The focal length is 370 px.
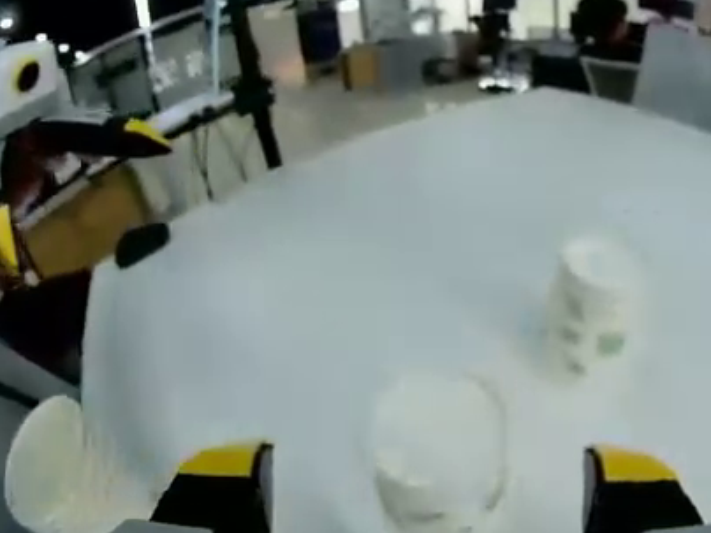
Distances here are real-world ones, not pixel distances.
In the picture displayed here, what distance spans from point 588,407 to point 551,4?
574.6 cm

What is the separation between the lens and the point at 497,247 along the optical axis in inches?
12.99

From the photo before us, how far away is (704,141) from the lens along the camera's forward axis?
505 millimetres

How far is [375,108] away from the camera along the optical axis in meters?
4.30

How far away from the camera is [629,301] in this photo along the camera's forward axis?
0.15m

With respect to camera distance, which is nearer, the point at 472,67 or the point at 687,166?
the point at 687,166

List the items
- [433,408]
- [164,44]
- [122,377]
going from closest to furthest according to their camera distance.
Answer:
[433,408]
[122,377]
[164,44]

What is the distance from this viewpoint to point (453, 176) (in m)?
0.47

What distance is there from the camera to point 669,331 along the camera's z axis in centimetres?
20.2

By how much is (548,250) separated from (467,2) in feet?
18.85

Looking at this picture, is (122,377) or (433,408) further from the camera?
(122,377)

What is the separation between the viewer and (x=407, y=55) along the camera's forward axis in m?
4.59

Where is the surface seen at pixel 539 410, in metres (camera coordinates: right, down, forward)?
(0.107, 0.086, 0.191)

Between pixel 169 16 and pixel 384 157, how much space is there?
20.205 ft

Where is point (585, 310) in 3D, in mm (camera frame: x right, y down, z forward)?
(116, 22, 164)

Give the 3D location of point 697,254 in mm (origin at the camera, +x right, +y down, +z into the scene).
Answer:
(338, -18, 258)

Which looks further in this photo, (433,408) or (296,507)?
(296,507)

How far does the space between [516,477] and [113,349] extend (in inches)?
15.11

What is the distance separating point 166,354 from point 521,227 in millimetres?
365

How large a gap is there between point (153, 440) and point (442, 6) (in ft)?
19.67

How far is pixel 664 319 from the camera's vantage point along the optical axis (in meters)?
0.21

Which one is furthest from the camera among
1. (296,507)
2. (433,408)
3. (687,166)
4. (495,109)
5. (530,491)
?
(495,109)

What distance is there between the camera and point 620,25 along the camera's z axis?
1.11 metres
